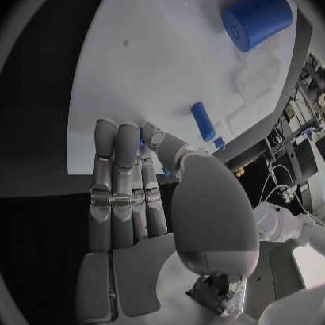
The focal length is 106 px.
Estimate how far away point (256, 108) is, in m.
0.175
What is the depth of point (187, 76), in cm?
8.8
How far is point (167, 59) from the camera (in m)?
0.068
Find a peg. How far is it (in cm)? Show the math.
Pixel: (203, 120)
Edges: (195, 104), (211, 140)
Size in the image = √((211 − 195)² + (140 − 104)²) = 39 px
True size ≈ 4.0 cm
Depth = focal length × true size / size in the image = 106 × 4.0 / 39 = 10.9 cm
